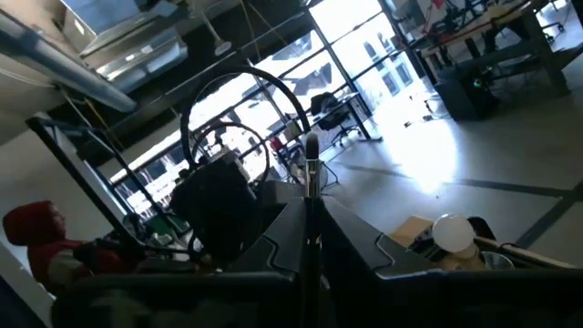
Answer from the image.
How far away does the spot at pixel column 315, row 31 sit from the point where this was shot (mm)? 4528mm
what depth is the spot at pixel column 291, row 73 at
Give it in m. 4.655m
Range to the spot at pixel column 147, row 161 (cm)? 432.7cm
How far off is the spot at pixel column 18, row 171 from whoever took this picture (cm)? 342.1cm
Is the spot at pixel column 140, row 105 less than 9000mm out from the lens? yes
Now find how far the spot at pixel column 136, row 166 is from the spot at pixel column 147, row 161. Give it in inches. 6.3in
